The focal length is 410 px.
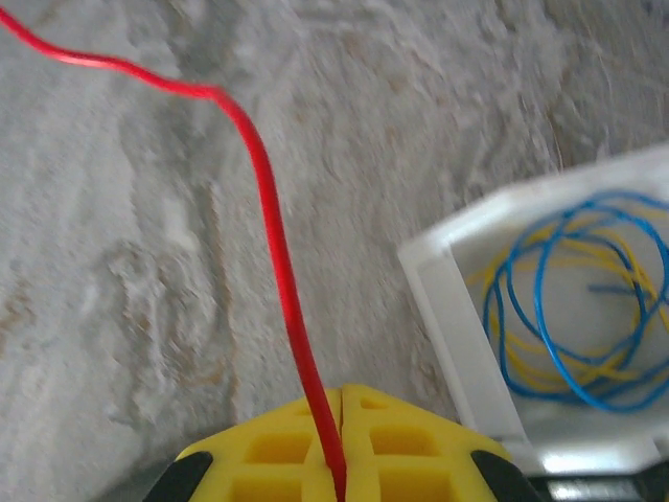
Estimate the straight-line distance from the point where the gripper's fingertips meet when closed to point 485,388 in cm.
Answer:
12.8

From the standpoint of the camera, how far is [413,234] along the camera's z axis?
0.26 m

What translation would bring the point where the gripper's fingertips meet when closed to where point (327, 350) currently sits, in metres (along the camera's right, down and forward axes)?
(-0.006, 0.022, 0.142)

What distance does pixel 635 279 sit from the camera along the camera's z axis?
0.789 ft

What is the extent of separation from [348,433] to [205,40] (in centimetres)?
30.0

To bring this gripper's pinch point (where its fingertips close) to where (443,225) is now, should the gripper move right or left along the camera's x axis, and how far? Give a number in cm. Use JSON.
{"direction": "right", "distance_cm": 5.3}

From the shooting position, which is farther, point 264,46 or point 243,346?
point 264,46

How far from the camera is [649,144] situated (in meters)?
0.29

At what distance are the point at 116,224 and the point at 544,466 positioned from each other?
260 millimetres

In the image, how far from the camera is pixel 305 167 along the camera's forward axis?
26.7 cm

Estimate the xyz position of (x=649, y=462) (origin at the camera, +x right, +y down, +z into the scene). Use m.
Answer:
(0.120, 0.081, 0.155)

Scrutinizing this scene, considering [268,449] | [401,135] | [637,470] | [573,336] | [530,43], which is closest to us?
[268,449]

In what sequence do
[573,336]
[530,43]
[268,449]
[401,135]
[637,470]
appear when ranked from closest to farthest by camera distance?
[268,449]
[637,470]
[573,336]
[401,135]
[530,43]

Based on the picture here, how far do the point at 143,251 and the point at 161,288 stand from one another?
0.03m

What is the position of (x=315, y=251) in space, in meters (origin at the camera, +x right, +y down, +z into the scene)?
(-0.013, 0.000, 0.251)

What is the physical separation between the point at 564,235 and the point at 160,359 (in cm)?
24.5

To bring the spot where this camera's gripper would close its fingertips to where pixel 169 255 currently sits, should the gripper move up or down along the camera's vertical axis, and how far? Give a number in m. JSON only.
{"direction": "up", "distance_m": 0.033}

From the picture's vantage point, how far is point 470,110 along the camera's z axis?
0.29 m

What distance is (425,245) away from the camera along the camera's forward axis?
21.3 cm

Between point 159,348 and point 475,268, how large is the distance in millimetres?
188

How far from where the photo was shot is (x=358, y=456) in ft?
0.20

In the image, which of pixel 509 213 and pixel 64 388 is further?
pixel 64 388

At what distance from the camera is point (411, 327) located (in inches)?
9.55

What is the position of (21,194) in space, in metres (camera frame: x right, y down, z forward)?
(-0.193, -0.035, 0.248)

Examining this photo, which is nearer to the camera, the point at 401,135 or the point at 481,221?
the point at 481,221

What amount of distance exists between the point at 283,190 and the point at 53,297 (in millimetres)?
147

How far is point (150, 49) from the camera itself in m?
0.28
